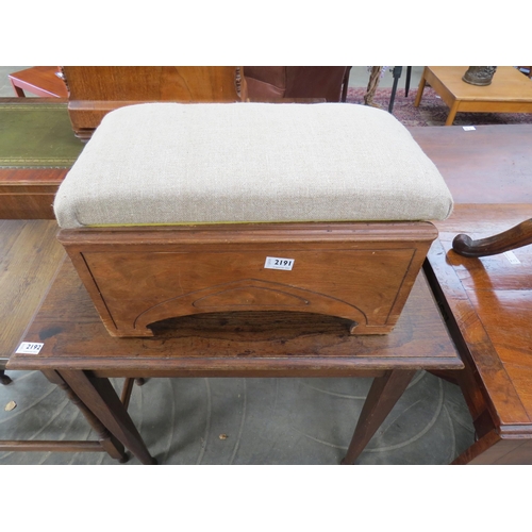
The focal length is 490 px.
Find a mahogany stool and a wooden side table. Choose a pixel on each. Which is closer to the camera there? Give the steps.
Mahogany stool: at (249, 214), depth ≈ 67.5 cm
Wooden side table: at (231, 351), depth ≈ 85.1 cm
Compare the depths: 67.5 < 85.1
Closer: mahogany stool
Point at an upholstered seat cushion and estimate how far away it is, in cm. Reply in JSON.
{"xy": [249, 167], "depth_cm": 67.5}
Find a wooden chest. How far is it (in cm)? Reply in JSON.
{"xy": [250, 270], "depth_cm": 74.3}
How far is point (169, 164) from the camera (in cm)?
67.7
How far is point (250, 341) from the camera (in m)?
0.868
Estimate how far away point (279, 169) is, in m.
0.674
